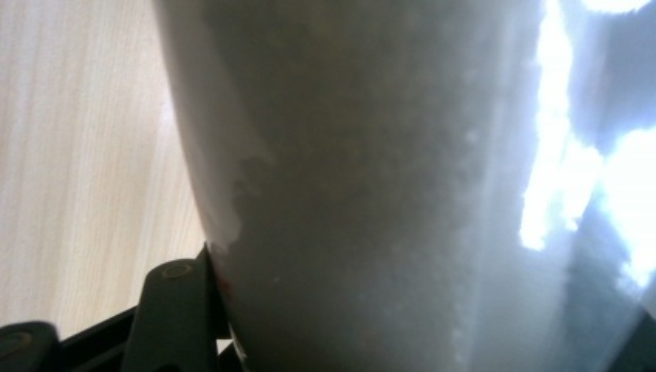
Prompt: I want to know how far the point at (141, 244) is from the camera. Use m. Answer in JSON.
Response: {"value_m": 0.230}

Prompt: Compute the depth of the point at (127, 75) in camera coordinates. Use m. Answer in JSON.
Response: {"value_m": 0.188}

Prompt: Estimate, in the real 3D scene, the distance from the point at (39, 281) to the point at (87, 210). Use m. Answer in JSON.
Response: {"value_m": 0.040}

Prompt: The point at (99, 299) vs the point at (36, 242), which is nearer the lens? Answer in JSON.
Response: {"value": "point at (36, 242)"}

